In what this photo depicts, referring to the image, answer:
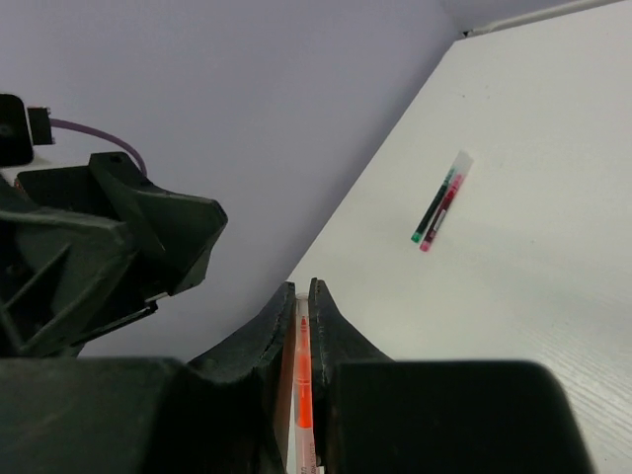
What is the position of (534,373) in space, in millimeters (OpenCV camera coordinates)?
(19, 12, 34)

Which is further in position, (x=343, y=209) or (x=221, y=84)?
(x=343, y=209)

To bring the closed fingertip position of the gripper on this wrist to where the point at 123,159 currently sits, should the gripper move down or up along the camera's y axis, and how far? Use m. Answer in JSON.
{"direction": "up", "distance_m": 0.068}

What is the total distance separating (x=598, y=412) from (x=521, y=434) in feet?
1.037

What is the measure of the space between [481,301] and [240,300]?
46.9cm

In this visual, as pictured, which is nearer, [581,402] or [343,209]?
[581,402]

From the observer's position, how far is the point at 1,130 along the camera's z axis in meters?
0.221

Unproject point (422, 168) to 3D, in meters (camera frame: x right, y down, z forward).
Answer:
(0.155, -0.106, 0.580)

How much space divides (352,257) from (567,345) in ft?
1.073

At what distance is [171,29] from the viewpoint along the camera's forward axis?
0.564 m

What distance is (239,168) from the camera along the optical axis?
26.00 inches

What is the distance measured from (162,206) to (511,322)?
0.311 m

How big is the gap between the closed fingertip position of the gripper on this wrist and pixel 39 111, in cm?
21.5

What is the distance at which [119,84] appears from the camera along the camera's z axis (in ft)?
1.838

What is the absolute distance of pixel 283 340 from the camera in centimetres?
8.9

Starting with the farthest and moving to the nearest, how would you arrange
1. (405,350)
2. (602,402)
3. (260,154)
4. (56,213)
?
1. (260,154)
2. (405,350)
3. (602,402)
4. (56,213)

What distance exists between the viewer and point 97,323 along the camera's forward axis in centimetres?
19.8

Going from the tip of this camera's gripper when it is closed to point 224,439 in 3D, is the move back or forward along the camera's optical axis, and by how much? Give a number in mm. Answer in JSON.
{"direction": "back", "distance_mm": 103}

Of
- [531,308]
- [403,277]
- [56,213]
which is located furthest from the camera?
[403,277]

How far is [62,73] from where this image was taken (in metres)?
0.527

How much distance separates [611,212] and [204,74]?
1.821ft

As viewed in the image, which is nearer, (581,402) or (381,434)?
(381,434)

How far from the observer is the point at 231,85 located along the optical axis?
0.617 m

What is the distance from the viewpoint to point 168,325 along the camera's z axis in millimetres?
698

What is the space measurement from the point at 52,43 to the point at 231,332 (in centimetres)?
53.1

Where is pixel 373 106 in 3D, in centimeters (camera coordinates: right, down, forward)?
(10.3, -24.6, 71.8)

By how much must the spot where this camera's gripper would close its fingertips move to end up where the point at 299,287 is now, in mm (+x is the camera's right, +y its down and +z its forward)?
(-26, 62, 510)
